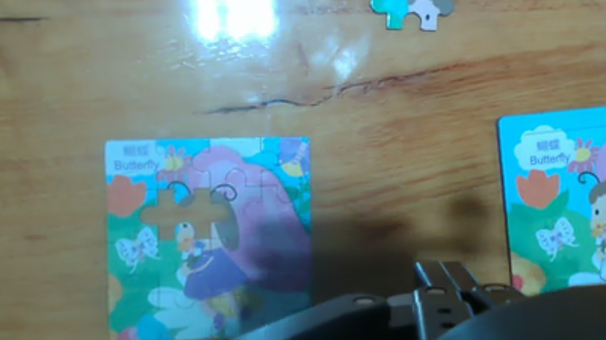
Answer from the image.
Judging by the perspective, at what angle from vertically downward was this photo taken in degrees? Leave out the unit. 7
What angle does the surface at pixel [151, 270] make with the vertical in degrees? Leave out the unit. 88
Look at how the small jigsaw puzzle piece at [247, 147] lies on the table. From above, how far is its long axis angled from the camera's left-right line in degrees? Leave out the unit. 0
